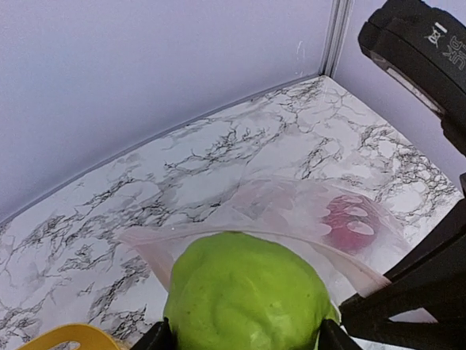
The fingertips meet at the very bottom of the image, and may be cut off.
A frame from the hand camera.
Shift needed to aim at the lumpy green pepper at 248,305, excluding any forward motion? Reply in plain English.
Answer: You'd go 0.1 centimetres to the right and 2.5 centimetres up.
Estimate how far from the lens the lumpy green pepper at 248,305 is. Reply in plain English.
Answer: Close to 7.6 centimetres.
